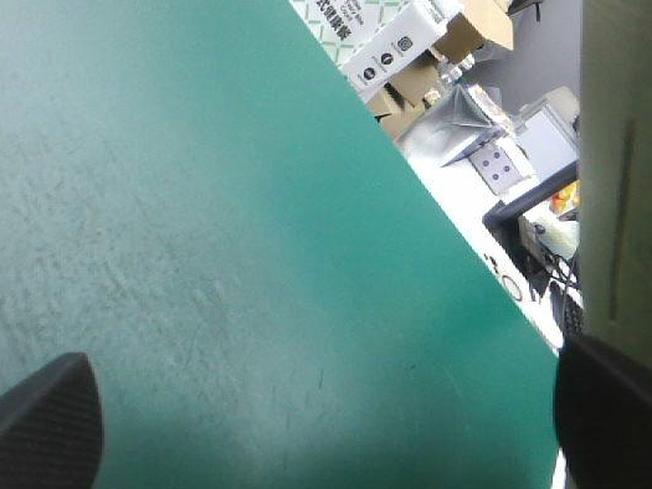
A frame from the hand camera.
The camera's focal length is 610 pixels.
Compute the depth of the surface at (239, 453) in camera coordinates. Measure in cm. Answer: Maybe 35.7 centimetres.
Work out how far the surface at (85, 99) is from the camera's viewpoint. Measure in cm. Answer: About 43.2 centimetres.
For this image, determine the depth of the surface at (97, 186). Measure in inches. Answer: The depth is 15.5 inches.
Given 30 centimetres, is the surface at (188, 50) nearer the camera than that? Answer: no
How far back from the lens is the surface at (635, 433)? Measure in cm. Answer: I'd say 9.4 centimetres.
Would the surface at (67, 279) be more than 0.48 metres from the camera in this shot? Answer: no
